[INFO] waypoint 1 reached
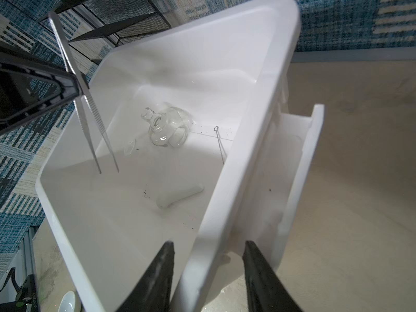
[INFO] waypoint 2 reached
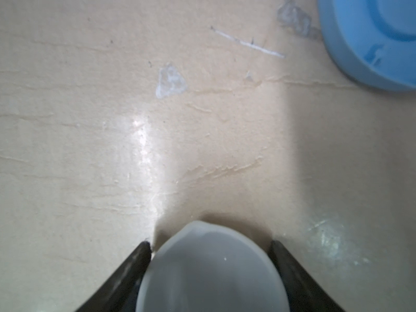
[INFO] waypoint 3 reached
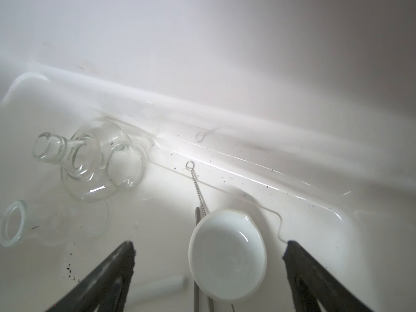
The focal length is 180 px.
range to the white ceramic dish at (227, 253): 166 millimeters.
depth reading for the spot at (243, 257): 163 millimeters.
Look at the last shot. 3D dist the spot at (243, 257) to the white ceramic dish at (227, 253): 14 millimeters.
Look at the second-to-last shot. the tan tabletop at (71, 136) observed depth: 102 millimeters.
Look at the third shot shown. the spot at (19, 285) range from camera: 238 millimeters.
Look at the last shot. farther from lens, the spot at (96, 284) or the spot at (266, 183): The spot at (266, 183).
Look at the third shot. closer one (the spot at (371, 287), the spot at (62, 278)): The spot at (371, 287).
